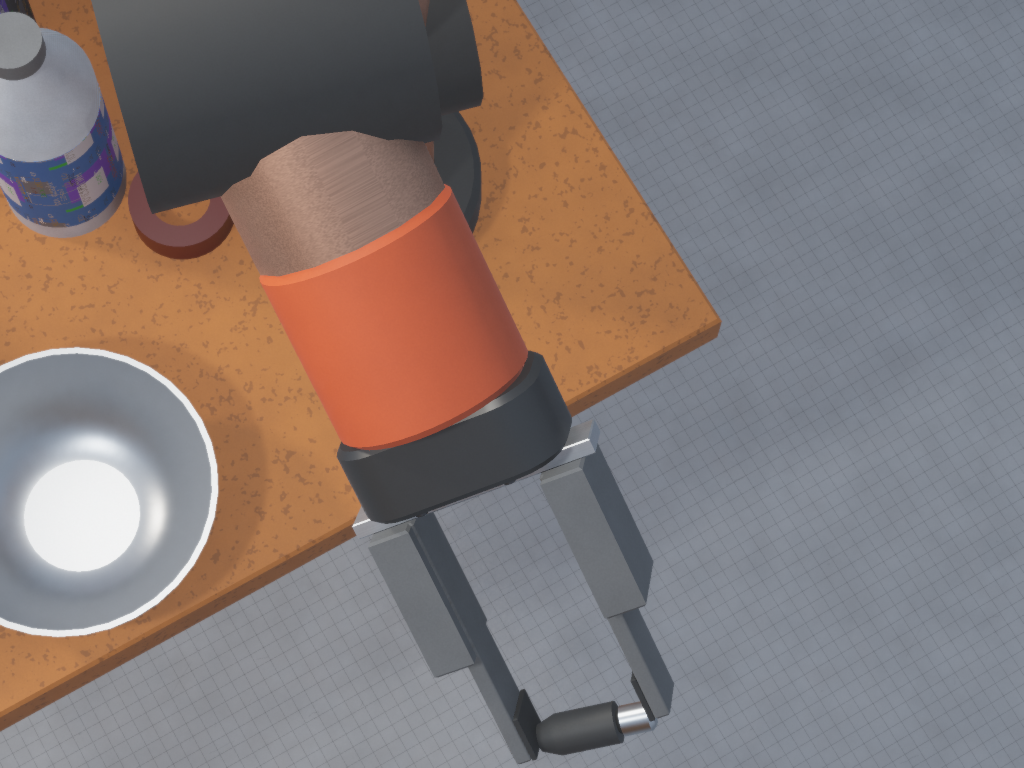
i need the depth for the plug at (592,727)
Tell me briefly.
The plug at (592,727) is at a depth of 0.91 m.
Kindly provide the distance between the bottle at (54,133) and the point at (442,137). Tell me briefly.
Measured point to point, the bottle at (54,133) and the point at (442,137) are 0.21 m apart.
Is the point at (757,286) nearer the camera than the bowl at (96,490) is? (yes/no)
no
Work out how far the point at (798,679) is from the camera's viewpoint. Tell me briefly.
Measured from the camera, the point at (798,679) is 2.22 m away.
What's the z-distance of the bottle at (54,133) from the camera? Tell me briefly.
Relative to the camera, the bottle at (54,133) sits at a depth of 1.22 m.
Where along the depth axis is the point at (165,455), counting from the camera? Tell me briefly.
Relative to the camera, the point at (165,455) sits at a depth of 1.29 m.
How far away from the viewer does the point at (114,387) sit? Tell me briefly.
The estimated depth of the point at (114,387) from the camera is 1.28 m.
